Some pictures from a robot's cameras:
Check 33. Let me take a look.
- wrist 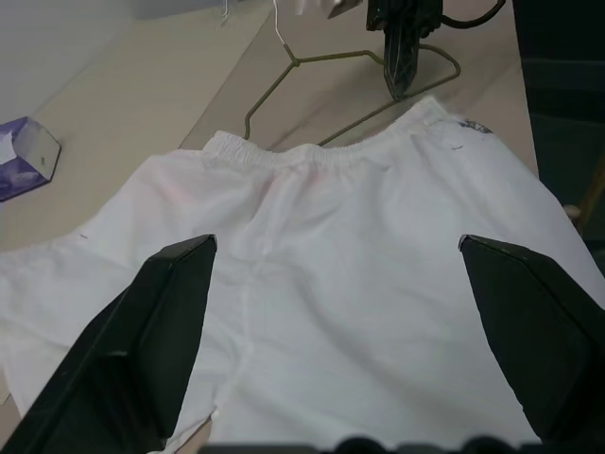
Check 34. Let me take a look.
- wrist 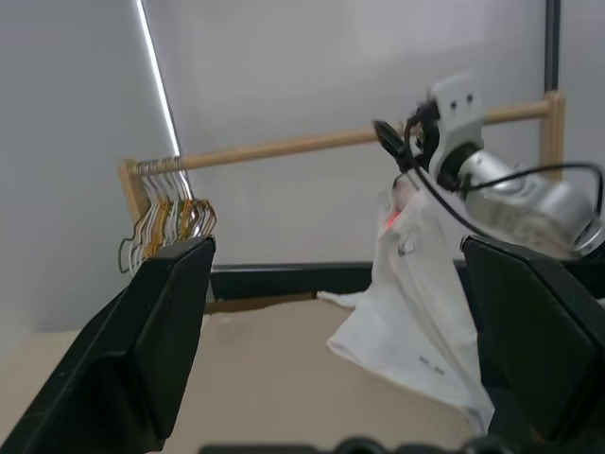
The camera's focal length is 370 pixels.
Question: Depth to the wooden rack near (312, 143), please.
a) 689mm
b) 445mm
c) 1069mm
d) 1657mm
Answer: a)

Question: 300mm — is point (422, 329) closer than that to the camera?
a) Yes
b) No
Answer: b)

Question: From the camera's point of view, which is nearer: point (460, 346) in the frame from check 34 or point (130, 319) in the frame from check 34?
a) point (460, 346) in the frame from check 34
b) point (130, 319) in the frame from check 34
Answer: b)

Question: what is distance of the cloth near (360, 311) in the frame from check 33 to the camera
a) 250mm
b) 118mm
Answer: a)

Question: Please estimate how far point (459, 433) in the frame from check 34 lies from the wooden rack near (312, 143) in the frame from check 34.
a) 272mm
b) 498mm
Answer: b)

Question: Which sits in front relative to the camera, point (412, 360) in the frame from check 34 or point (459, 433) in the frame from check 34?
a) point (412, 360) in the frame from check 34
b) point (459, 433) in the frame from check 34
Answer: b)

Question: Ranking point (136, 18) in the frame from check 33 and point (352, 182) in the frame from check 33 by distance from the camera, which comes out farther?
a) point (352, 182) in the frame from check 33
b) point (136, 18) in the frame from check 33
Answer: b)

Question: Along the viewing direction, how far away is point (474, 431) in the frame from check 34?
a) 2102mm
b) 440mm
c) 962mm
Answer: b)

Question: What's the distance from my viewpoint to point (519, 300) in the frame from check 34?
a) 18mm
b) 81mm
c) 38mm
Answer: b)

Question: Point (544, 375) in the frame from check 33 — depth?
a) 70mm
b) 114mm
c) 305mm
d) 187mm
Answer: a)

